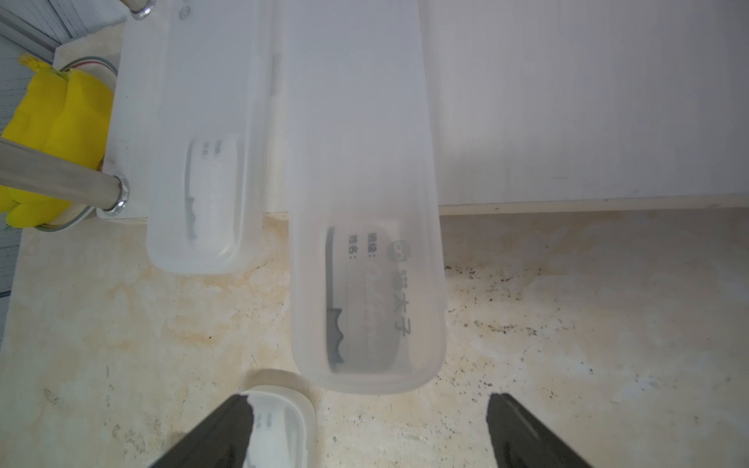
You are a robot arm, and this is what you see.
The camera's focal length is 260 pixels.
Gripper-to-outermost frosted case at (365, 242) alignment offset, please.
0.003 metres to the left and 0.036 metres up

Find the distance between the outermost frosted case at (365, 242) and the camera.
approximately 0.121 metres

